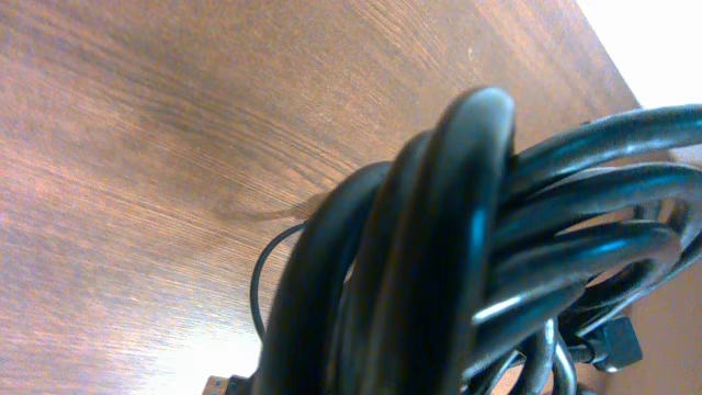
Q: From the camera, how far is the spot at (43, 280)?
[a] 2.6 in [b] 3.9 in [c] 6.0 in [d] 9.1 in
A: [d]
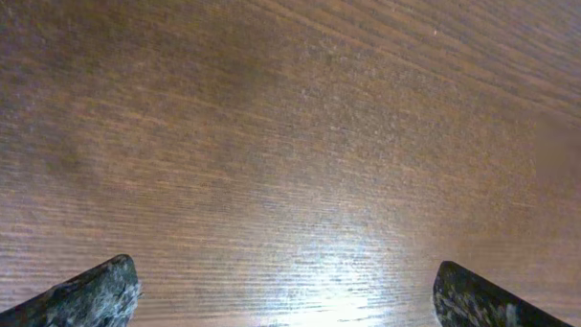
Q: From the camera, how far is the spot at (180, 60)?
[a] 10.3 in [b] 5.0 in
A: [b]
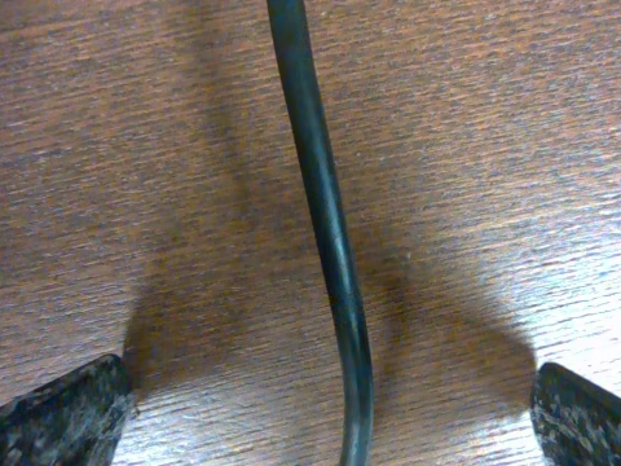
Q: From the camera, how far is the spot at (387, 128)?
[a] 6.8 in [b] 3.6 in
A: [b]
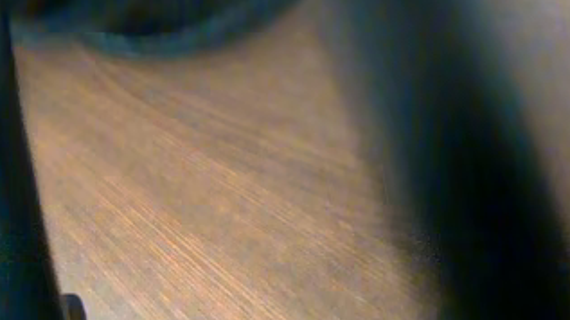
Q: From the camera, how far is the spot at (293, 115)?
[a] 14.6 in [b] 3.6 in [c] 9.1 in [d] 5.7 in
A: [a]
